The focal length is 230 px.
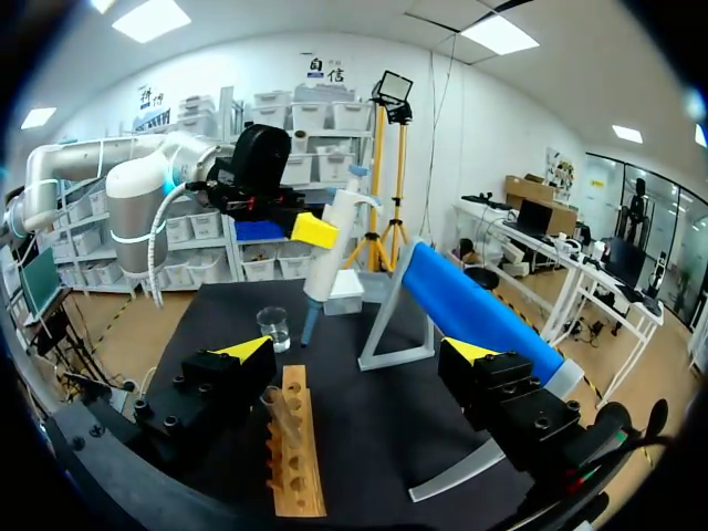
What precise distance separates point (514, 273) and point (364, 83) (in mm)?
2742

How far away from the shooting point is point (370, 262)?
2082mm

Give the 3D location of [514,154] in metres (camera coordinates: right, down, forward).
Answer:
(2.236, -1.505, 2.551)

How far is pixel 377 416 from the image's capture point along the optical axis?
13.12 inches

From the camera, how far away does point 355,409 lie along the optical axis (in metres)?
0.347

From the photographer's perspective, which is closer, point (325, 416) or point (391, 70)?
point (325, 416)

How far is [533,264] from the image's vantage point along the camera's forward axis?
2.415 meters

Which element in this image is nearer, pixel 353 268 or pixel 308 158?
pixel 308 158

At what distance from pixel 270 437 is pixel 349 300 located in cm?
38.5

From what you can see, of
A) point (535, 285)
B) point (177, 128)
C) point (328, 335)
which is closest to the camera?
point (328, 335)

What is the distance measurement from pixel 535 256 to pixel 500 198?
3.110ft

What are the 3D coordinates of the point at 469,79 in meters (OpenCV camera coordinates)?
(1.375, -2.240, 2.008)

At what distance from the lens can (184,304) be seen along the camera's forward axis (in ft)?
5.554

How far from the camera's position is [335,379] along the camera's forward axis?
408mm

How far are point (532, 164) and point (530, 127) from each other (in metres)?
0.596

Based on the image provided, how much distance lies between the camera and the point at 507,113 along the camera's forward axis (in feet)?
7.473

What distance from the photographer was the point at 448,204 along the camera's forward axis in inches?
103.43

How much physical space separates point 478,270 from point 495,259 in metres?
0.968

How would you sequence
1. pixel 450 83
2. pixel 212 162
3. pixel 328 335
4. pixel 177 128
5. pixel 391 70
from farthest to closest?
pixel 450 83 → pixel 391 70 → pixel 177 128 → pixel 328 335 → pixel 212 162

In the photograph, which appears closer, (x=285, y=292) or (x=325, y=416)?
(x=325, y=416)

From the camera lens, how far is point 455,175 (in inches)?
98.39

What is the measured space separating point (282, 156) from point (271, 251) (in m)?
1.980

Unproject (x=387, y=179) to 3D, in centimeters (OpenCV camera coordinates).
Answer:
(29.9, -82.6, 232.0)
